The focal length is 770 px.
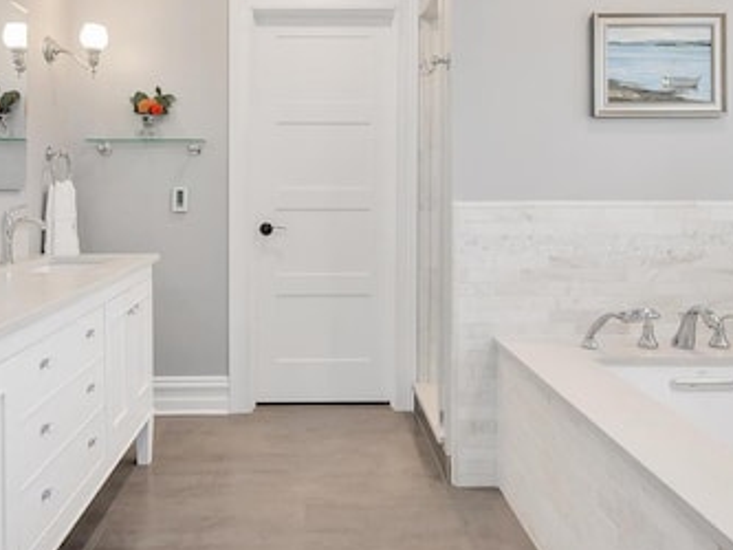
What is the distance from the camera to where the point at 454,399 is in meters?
3.08

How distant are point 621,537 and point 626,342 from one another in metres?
1.20

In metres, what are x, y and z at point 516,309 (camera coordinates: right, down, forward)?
(0.57, 0.12, 3.04)

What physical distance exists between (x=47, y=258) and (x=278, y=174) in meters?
1.29

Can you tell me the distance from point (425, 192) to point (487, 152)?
93 cm

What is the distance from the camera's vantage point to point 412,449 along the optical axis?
3.50 meters

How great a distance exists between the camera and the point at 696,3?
9.67ft

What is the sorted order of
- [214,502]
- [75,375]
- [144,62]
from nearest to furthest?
[75,375] → [214,502] → [144,62]

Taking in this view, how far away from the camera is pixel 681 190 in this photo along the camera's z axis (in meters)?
3.03

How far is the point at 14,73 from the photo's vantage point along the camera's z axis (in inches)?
116

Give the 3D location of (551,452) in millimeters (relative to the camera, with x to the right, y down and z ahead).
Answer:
(554, 529, 2461)

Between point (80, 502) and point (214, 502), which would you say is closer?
point (80, 502)

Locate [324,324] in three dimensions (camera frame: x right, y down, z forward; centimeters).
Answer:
(-23, 25, 410)

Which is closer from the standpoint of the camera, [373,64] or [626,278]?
[626,278]

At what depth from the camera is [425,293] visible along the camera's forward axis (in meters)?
3.96

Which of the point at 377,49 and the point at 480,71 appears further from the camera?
the point at 377,49

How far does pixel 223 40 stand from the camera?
3722mm

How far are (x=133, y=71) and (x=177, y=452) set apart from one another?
72.6 inches

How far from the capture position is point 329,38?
3.90 metres

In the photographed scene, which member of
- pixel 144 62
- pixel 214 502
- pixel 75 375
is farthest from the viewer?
pixel 144 62

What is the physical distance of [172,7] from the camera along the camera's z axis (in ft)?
12.1

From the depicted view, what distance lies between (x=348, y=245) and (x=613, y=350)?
1567 mm

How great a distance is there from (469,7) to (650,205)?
1.03 m
